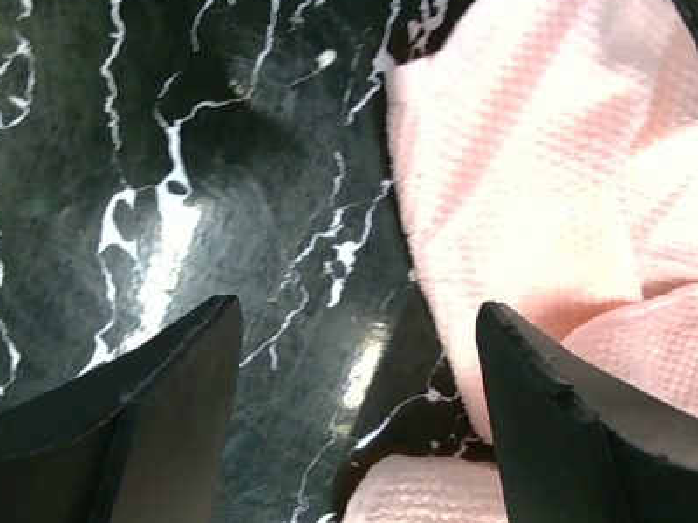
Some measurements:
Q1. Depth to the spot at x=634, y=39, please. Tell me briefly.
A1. Roughly 25.1 cm.

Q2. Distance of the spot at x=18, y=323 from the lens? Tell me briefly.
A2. Roughly 22.4 cm.

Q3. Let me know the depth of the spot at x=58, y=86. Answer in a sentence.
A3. It's roughly 20.3 cm from the lens.

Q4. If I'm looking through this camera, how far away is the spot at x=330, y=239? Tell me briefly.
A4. Depth: 24.9 cm.

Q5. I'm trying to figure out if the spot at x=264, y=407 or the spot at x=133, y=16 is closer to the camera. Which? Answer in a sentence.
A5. That's the spot at x=133, y=16.

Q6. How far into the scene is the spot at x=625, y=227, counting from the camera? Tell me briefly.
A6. Looks like 26.6 cm.

